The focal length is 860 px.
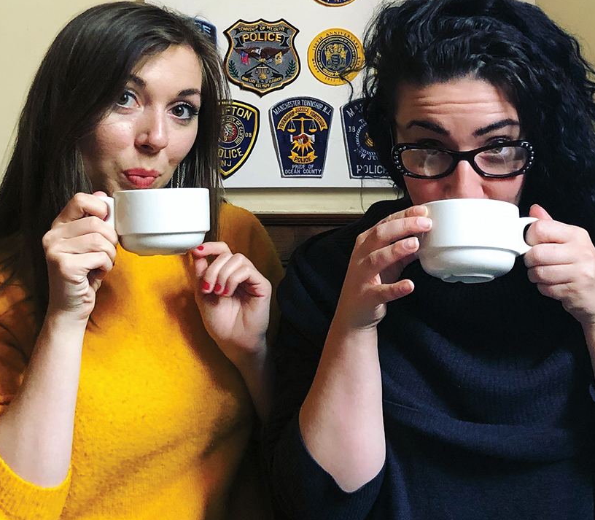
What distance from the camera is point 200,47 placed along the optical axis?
1.28 meters

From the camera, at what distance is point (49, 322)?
108cm

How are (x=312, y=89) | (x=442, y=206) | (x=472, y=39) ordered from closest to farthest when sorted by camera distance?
(x=442, y=206)
(x=472, y=39)
(x=312, y=89)

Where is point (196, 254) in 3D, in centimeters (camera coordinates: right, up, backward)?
(-13, 1, -114)

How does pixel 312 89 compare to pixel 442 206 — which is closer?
pixel 442 206

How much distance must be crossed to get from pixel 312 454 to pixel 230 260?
0.29 metres

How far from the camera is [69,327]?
3.52ft

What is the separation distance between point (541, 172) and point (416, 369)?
1.01 feet

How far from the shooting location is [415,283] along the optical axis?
116 centimetres

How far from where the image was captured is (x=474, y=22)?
108 cm

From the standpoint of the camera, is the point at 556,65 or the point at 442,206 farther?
the point at 556,65

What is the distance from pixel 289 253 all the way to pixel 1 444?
74 cm

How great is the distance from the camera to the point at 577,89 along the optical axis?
1.12m

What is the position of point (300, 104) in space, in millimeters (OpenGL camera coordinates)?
(9, 303, -1733)

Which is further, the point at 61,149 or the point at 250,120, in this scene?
the point at 250,120

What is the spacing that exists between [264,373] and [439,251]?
1.32 feet

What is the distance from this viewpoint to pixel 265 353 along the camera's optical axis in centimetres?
119

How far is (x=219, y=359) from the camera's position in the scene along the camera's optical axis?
122 cm

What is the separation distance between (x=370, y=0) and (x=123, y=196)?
0.85 metres

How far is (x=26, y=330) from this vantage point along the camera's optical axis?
1.22 meters

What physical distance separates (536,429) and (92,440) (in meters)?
0.58

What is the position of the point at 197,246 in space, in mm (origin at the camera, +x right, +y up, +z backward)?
(-125, 16, -1106)

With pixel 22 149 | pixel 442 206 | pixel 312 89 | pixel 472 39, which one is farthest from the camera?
pixel 312 89
